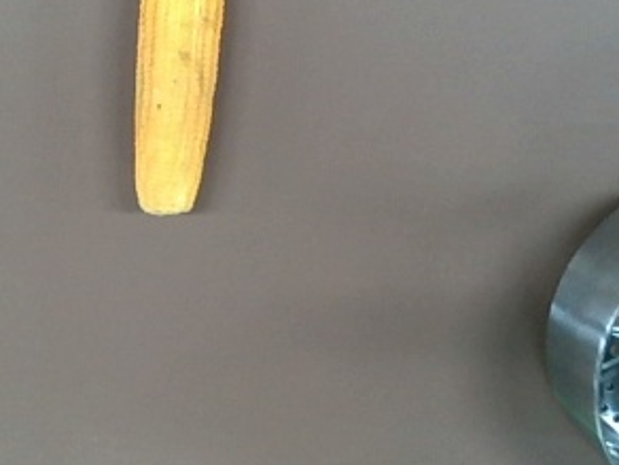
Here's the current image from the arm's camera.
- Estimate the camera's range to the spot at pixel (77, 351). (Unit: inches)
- 22.8 inches
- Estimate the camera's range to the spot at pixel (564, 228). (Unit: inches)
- 23.7 inches
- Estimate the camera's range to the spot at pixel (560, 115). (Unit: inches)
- 22.8 inches
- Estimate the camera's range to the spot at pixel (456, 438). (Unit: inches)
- 25.2 inches
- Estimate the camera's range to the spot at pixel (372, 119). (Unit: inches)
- 22.1 inches
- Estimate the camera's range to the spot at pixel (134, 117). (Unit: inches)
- 21.2 inches
